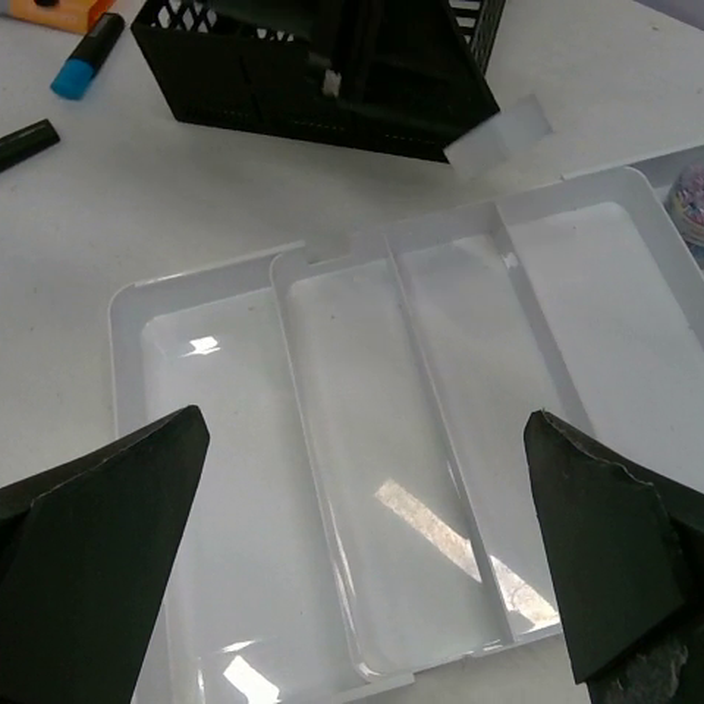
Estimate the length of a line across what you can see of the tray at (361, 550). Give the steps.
Physical span ≈ 26.8 cm
Opposite edges: (392, 224), (500, 649)
Apparent span = sqrt((500 - 392)^2 + (649 - 224)^2) = 439 px
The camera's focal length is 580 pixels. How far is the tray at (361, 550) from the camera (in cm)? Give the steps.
Depth = focal length * physical span / apparent span = 580 * 26.8 / 439 = 35.4 cm
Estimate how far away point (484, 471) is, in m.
0.347
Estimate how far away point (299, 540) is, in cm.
33.9
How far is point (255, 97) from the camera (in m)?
0.446
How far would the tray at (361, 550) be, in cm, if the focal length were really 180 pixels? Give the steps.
Depth = focal length * physical span / apparent span = 180 * 26.8 / 439 = 11.0 cm
